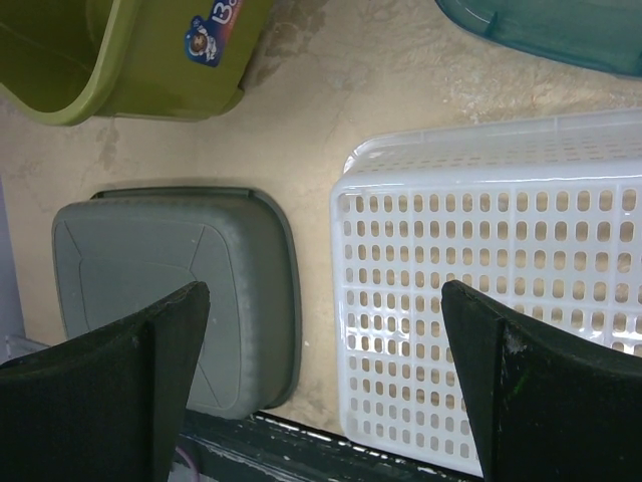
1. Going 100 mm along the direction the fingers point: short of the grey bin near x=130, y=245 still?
yes
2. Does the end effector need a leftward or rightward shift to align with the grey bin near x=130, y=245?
left
